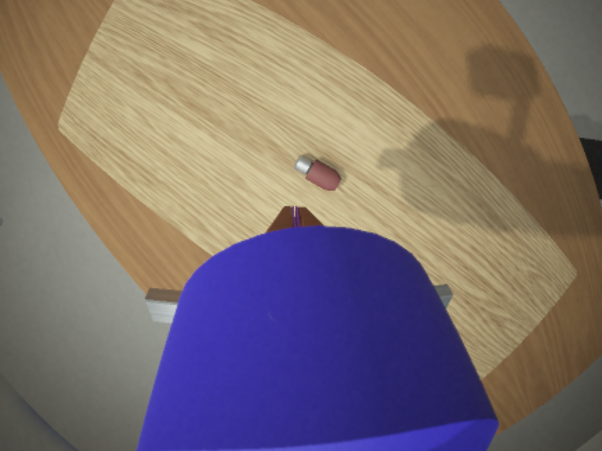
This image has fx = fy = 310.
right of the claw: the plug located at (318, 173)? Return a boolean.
true
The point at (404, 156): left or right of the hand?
right
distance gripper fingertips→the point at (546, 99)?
29.6 centimeters
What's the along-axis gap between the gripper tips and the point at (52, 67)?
21.3 centimeters
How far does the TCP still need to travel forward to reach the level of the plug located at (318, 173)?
11.2 centimeters
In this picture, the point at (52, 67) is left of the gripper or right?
left
